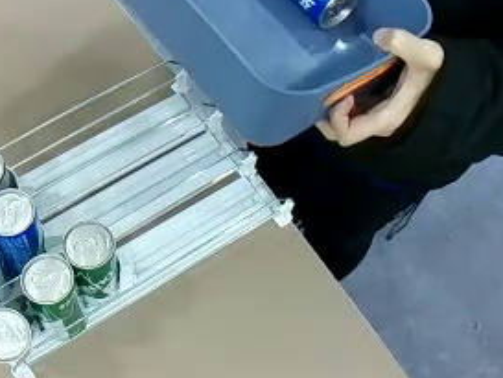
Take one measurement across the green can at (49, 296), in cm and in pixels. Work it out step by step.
Real size ≈ 4.4 cm
Opposite edges: (31, 301), (75, 290)
Apparent size = √((75 − 31)² + (301 − 290)²) = 45 px
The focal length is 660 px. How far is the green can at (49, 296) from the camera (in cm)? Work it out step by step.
Distance = focal length × real size / apparent size = 660 × 4.4 / 45 = 64.5 cm
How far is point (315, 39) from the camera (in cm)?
61.9
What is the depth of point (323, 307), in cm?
77.3
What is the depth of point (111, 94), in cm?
87.3
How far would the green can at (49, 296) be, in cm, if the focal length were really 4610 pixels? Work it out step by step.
Distance = focal length × real size / apparent size = 4610 × 4.4 / 45 = 450.8 cm
